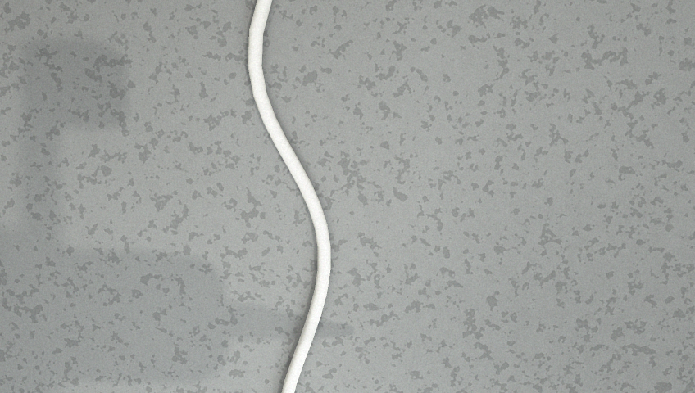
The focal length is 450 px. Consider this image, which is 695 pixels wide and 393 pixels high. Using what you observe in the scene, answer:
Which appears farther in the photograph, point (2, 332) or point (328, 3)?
point (2, 332)

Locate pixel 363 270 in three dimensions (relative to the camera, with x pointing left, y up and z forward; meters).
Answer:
(-0.008, -0.035, 0.216)

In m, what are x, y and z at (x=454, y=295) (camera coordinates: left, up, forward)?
(-0.051, -0.048, 0.216)

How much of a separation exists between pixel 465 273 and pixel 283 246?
8.7 centimetres

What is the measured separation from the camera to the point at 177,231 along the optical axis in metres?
0.216

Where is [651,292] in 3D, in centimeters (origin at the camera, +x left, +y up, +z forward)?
(-14.3, -4.5, 21.3)

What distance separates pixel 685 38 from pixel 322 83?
16.1cm

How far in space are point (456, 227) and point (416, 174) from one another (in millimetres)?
31

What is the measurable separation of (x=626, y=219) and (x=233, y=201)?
0.183m

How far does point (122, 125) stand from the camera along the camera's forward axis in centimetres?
21.1

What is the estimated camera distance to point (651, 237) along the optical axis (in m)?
0.210

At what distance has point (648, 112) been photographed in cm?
20.3

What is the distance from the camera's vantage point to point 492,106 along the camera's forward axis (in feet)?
0.671

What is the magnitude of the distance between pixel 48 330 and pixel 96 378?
0.034 meters

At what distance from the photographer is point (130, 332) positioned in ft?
0.732

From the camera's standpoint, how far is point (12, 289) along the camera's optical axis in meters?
0.222

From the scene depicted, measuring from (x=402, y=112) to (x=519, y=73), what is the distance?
0.055 meters

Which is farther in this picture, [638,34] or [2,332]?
[2,332]

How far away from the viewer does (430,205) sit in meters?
0.211

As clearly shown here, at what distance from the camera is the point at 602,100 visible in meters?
0.203
